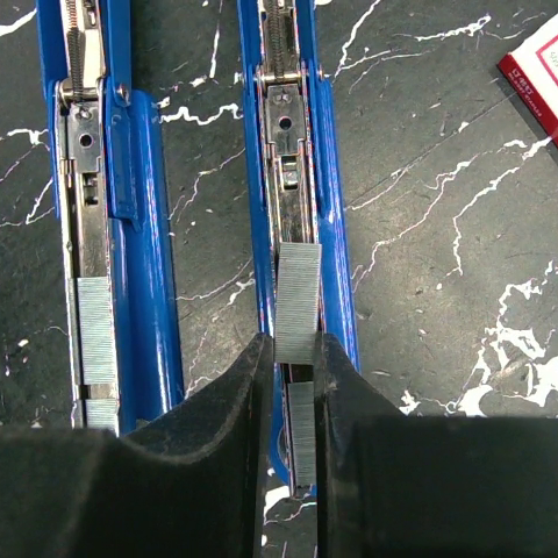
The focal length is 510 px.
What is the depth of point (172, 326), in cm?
18.6
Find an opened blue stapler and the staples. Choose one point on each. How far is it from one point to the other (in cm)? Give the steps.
Opened blue stapler: at (336, 231), depth ≈ 17.5 cm
Staples: at (298, 295), depth ≈ 14.8 cm
Gap in the image plane ≈ 2.5 cm
Depth gap = 17.5 - 14.8 = 2.7 cm
Distance = √(gap in the image plane² + depth gap²) = √(2.5² + 2.7²) = 3.7 cm
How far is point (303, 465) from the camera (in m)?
0.159
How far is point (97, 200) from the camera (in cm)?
16.4
